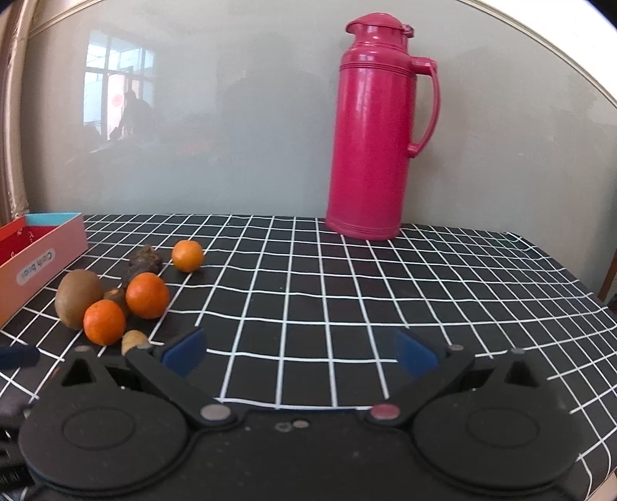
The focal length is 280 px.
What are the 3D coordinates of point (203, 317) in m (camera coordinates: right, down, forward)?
(-0.094, 0.052, 0.258)

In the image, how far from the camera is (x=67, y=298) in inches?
7.71

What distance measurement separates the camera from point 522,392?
5.2 centimetres

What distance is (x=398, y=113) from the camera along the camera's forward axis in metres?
0.38

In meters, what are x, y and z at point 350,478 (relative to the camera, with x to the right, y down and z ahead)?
(0.008, 0.037, 0.038)

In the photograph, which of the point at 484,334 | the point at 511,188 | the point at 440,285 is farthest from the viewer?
the point at 511,188

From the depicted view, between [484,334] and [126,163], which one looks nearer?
[484,334]

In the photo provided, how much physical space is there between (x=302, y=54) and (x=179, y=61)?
0.795 feet

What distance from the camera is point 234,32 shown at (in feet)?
1.33

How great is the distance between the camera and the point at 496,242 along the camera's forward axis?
50.5 centimetres

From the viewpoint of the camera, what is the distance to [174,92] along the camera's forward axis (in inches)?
17.78

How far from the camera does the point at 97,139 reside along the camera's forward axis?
47.6cm

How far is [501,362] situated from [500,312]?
0.29 m

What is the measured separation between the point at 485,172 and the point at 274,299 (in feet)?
1.80

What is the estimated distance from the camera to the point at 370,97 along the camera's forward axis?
37.6cm

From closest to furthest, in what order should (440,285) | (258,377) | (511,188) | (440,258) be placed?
1. (258,377)
2. (440,285)
3. (440,258)
4. (511,188)

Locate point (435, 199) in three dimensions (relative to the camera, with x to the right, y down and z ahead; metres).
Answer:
(0.284, -0.134, 0.553)

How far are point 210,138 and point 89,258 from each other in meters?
0.31

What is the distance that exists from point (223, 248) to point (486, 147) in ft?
1.89

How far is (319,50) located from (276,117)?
0.16m

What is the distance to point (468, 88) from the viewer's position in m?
0.45

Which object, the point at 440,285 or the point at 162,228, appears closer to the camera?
the point at 440,285

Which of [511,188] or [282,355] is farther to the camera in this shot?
[511,188]
